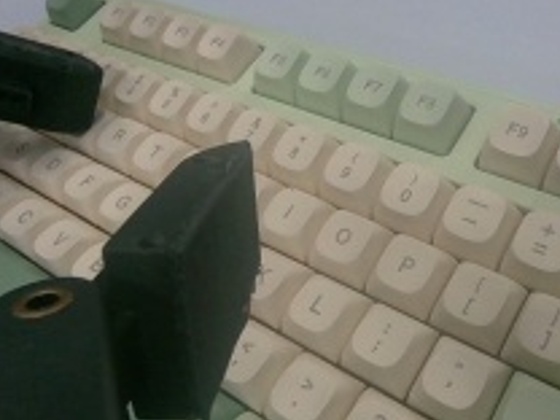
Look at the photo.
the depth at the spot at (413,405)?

5.0 inches.

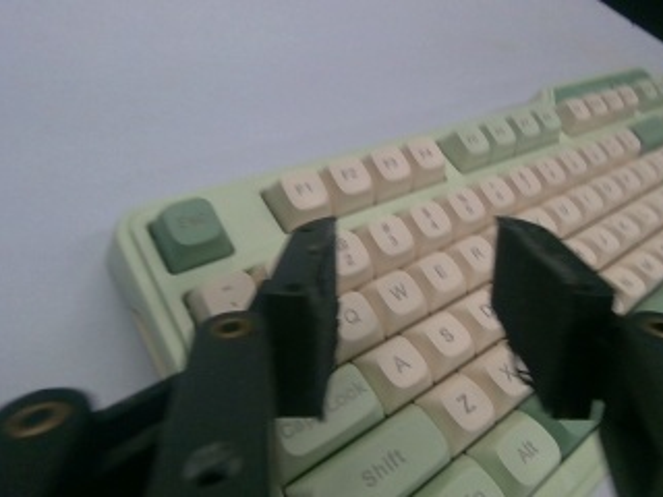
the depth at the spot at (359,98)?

10.3 inches.

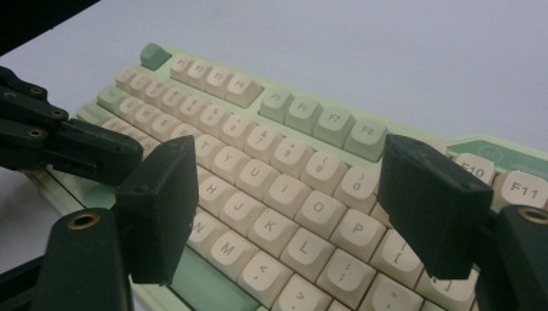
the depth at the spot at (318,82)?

9.6 inches.

